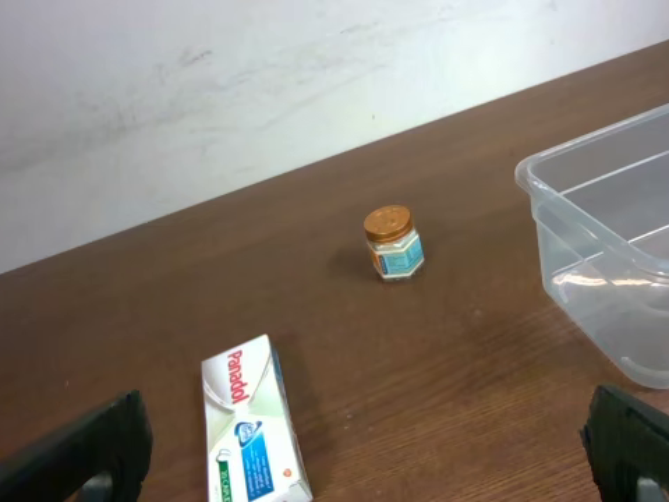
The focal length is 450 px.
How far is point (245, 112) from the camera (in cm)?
57.0
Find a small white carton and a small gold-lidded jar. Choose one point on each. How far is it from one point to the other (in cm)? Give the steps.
Small white carton: at (254, 462), depth ≈ 24.7 cm
Small gold-lidded jar: at (393, 239), depth ≈ 36.1 cm
Offset across the image ≈ 15.0 cm
Depth offset = 36.1 - 24.7 = 11.4 cm
Distance = √(offset across the image² + depth offset²) = √(15.0² + 11.4²) = 18.8 cm
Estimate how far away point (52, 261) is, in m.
0.589
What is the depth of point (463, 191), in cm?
46.5
